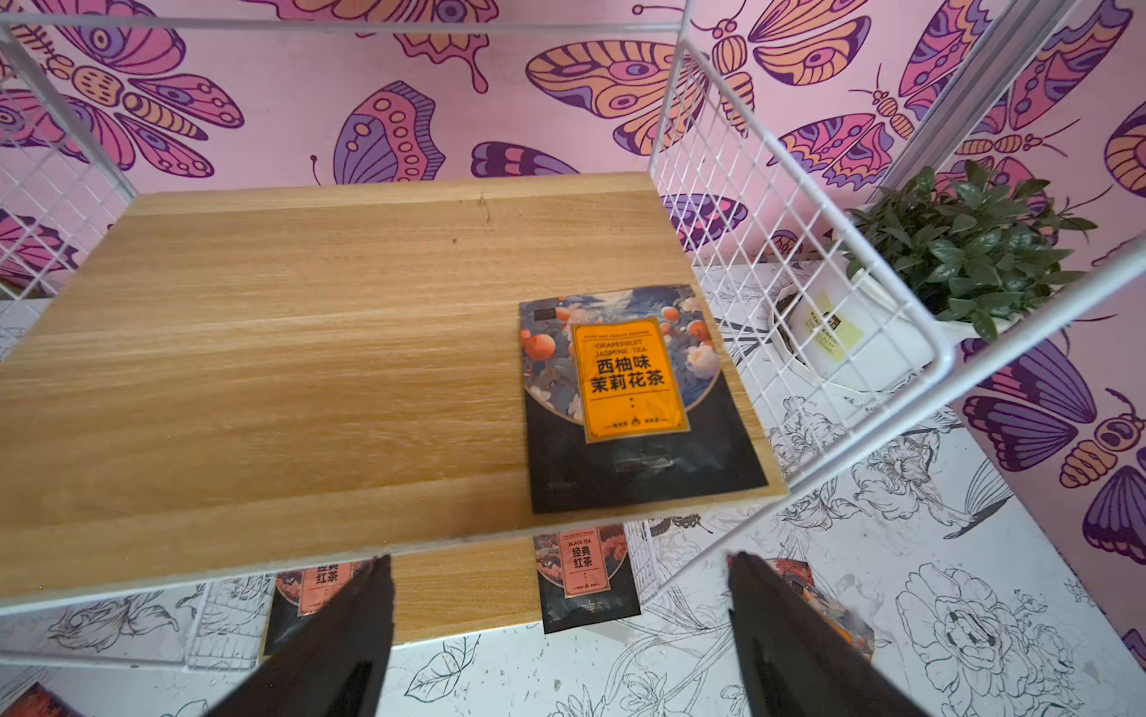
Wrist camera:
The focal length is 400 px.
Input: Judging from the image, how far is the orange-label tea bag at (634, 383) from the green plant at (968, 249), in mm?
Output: Roughly 352 mm in a straight line.
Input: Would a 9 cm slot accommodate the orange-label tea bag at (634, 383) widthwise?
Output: Yes
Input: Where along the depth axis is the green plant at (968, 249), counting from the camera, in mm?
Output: Looks like 323 mm.
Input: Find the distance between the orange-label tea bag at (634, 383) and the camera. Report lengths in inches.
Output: Depth: 6 in.
